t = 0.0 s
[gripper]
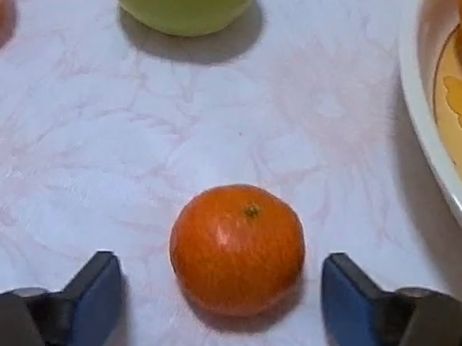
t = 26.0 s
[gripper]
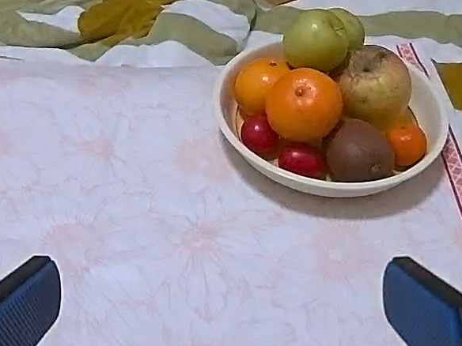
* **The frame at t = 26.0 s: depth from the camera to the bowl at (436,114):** 19.4 inches
